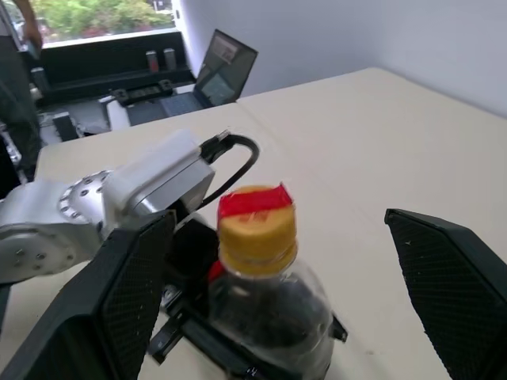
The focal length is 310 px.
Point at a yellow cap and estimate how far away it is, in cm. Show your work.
Location: (257, 224)
Edge pixels: (254, 186), (260, 278)
Size in pixels = sqrt((260 - 254)**2 + (278 - 186)**2) = 92 px
Physical size ~ 3.4 cm
Depth = focal length * physical size / size in pixels = 310 * 3.4 / 92 = 11.5 cm
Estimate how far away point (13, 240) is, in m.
0.19
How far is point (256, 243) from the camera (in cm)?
10.4
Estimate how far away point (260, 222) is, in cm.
10.6
